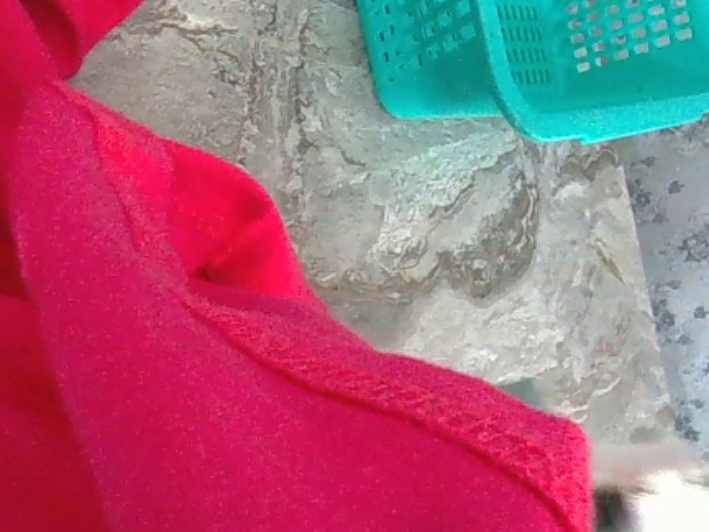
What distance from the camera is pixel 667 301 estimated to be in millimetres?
596

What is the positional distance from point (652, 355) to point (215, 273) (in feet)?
1.45

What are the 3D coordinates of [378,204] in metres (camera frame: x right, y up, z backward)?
(0.013, 0.034, -0.354)

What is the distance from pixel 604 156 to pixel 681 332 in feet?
0.65

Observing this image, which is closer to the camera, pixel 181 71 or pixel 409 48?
pixel 181 71

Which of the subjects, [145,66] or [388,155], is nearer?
[145,66]

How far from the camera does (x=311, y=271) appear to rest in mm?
321

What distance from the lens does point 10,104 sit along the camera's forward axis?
195 mm

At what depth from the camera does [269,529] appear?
2.87 inches

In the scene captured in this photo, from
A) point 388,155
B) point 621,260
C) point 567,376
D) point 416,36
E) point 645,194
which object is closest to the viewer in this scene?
point 416,36

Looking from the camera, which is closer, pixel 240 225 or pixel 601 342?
pixel 240 225

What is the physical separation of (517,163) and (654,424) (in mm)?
259

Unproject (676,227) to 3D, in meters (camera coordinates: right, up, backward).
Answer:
(0.289, 0.035, -0.574)

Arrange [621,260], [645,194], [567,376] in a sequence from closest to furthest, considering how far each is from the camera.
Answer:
1. [567,376]
2. [621,260]
3. [645,194]

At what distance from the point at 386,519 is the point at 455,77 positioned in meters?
0.25

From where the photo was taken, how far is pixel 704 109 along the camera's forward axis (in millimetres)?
391

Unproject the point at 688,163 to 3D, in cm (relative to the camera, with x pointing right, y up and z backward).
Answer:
(28.9, 8.9, -55.4)

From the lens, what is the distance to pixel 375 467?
0.290ft

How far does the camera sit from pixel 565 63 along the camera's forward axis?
0.47 m

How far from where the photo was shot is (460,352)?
1.263 feet

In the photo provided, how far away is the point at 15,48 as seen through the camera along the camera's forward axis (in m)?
0.20

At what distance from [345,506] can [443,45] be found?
25.5cm

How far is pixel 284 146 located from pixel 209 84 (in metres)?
0.05
